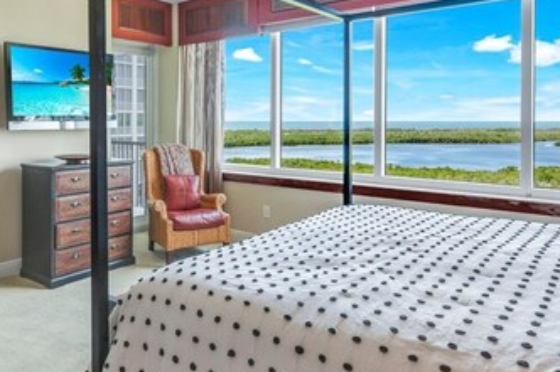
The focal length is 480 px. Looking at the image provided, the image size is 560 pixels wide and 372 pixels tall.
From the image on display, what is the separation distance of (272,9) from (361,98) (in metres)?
1.21

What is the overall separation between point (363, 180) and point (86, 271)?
251 cm

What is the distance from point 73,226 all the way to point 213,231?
4.04ft

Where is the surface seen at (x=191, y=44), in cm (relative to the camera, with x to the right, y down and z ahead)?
(-97, -155, 499)

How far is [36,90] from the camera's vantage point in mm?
3717

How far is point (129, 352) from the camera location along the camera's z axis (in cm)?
153

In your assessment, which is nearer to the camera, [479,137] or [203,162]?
[479,137]

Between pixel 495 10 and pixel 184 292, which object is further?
pixel 495 10

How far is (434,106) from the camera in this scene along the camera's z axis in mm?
4229

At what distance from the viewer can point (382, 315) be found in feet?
4.38

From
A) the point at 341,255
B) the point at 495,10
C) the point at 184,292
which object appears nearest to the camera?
the point at 184,292

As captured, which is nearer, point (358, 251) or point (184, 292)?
point (184, 292)

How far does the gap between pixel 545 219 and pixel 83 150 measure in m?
3.77

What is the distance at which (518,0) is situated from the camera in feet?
12.1

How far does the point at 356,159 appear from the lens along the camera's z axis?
4560mm

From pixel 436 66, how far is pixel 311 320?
11.1ft

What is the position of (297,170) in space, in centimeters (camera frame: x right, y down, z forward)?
(15, -17, 489)

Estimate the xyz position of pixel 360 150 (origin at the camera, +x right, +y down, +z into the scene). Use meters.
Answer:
(0.70, -0.35, 4.52)

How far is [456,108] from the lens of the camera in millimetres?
4137

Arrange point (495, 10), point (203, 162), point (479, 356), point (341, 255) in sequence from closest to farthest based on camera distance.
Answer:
point (479, 356) < point (341, 255) < point (495, 10) < point (203, 162)

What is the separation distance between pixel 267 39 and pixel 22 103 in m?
2.52

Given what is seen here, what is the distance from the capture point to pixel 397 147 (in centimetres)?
436

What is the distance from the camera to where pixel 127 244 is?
420cm
